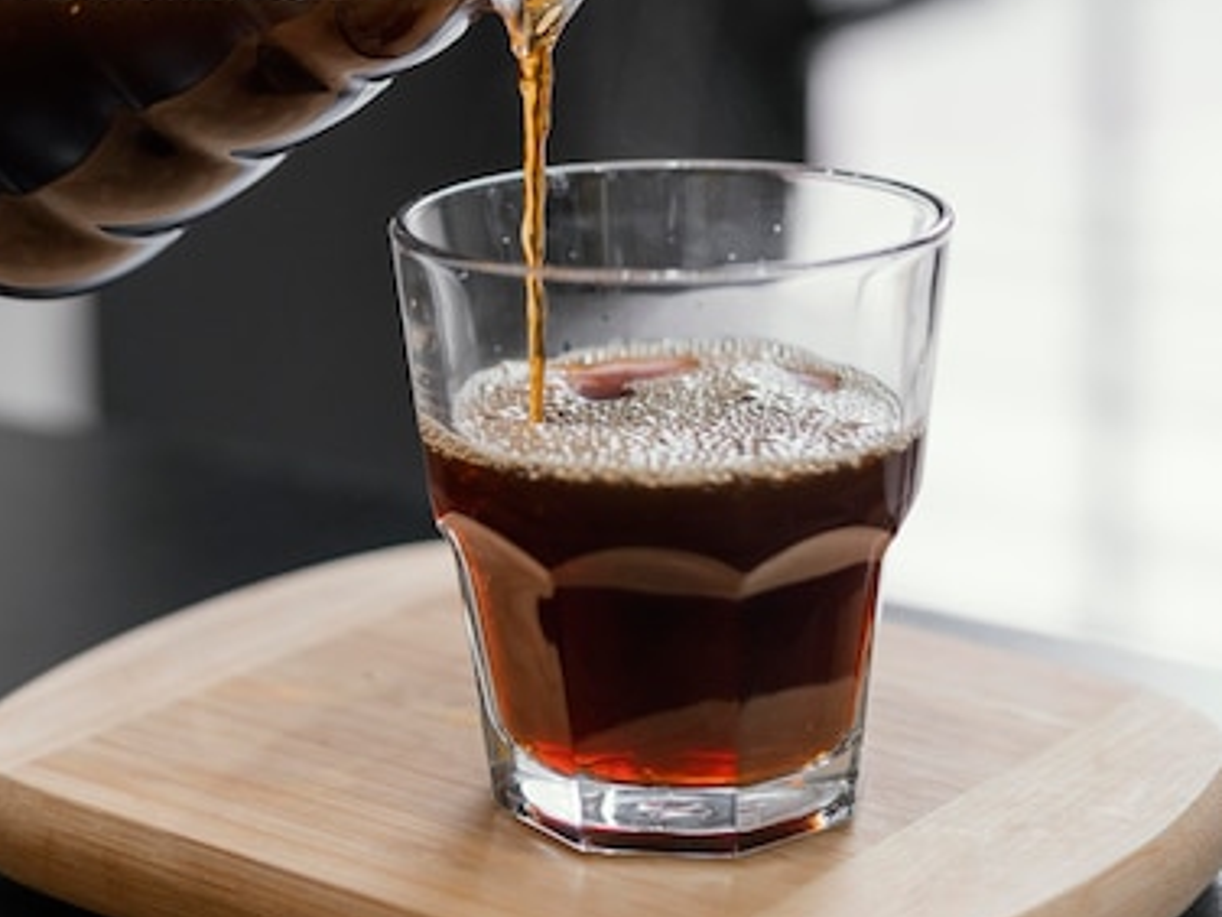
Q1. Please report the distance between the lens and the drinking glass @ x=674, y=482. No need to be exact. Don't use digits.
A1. sixty centimetres

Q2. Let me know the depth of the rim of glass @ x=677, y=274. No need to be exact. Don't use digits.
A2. fifty-nine centimetres

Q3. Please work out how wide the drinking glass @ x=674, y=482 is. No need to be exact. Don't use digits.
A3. seven centimetres

